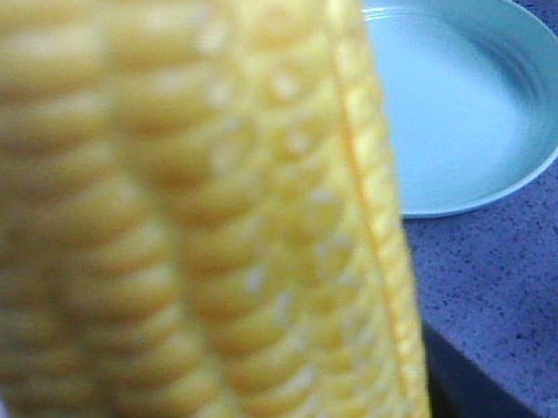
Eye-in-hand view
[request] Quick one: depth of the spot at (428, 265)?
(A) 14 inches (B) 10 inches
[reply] (A)
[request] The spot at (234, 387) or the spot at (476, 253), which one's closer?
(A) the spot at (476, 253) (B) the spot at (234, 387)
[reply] (B)
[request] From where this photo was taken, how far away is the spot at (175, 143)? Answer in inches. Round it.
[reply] 2 inches
